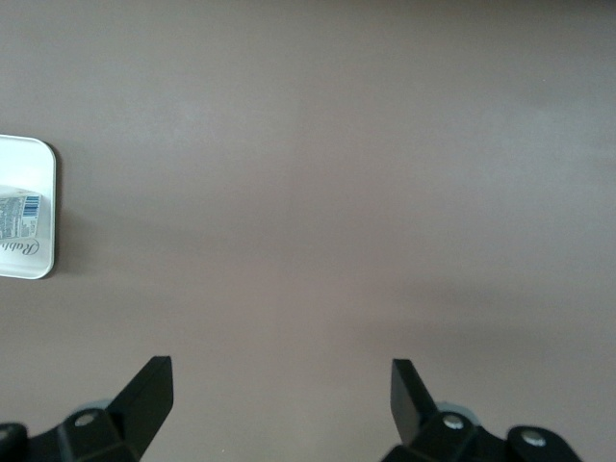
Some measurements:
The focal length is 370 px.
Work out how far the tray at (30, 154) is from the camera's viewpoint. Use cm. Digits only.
56.6
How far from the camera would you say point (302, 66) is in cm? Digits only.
54.6
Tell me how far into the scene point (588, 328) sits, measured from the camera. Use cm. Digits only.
58.5
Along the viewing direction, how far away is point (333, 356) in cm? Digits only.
60.3
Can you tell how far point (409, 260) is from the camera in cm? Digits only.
57.9
